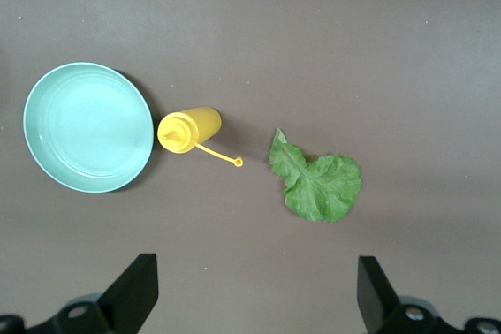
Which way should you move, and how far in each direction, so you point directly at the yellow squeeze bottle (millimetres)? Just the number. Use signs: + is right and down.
[-97, -45]
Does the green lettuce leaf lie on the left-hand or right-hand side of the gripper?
right
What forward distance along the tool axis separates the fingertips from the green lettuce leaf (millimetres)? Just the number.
364
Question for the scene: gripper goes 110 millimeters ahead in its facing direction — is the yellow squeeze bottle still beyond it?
Yes
